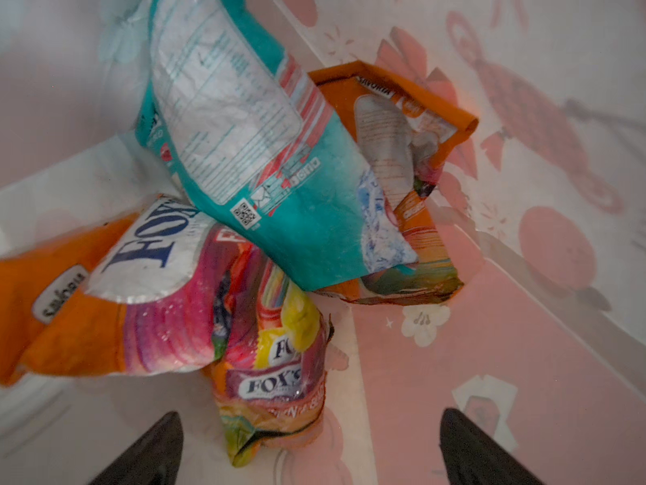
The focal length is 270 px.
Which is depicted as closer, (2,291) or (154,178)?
(2,291)

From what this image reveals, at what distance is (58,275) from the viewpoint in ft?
0.375

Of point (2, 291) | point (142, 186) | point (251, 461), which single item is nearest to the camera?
point (2, 291)

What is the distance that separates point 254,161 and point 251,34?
0.043 m

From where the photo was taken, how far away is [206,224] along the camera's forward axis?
117 mm

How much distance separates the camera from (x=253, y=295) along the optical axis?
0.109 meters

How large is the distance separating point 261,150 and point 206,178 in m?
0.026

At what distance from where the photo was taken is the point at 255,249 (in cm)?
11.8

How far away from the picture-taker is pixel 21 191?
0.404 ft

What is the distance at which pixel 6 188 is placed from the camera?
12.0cm

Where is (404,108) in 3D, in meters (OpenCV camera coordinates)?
(0.041, -0.063, 0.147)

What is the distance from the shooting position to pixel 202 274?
10.4 cm

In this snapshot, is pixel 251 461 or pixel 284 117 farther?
pixel 251 461

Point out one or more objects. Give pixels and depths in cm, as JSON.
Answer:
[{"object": "teal packet", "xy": [268, 167], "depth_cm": 11.6}]

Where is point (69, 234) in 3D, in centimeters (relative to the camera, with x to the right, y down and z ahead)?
(-12.5, -0.4, 12.8)

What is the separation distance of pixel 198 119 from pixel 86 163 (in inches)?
3.47

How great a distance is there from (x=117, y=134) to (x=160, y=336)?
135 millimetres

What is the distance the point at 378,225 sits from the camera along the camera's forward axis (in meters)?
0.129
